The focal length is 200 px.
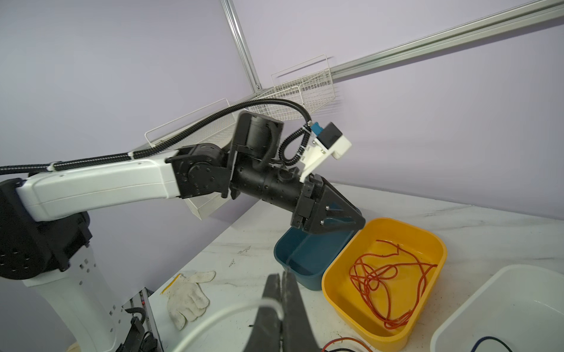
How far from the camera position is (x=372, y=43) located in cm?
50.8

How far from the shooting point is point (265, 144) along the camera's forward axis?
11.07 inches

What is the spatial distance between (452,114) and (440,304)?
0.390 metres

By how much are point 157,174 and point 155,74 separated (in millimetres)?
545

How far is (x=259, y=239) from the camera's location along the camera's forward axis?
0.700 metres

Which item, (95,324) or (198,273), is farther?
(198,273)

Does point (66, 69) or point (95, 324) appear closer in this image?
point (95, 324)

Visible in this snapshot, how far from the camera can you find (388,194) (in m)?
0.658

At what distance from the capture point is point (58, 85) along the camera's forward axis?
502 millimetres

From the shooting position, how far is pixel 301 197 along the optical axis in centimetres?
27.2

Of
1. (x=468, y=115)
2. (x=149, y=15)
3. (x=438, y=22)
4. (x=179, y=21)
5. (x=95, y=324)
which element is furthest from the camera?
(x=179, y=21)

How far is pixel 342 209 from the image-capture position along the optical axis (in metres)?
0.288

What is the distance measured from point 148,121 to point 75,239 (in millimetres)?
438

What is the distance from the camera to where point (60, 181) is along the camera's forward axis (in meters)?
0.246

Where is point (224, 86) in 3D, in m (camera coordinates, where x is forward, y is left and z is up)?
(0.795, 0.235, 0.340)

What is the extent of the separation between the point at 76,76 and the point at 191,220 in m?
0.519

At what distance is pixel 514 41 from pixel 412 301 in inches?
19.13

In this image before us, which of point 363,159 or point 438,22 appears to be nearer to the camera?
point 438,22

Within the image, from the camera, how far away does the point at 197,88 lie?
728 millimetres

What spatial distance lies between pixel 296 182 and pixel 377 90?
0.428m

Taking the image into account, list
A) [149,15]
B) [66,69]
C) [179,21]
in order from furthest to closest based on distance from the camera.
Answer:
[179,21]
[149,15]
[66,69]

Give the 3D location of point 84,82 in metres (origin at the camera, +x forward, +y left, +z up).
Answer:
(0.532, 0.543, 0.241)

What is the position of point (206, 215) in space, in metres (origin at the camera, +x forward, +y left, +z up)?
(0.670, 0.254, -0.123)
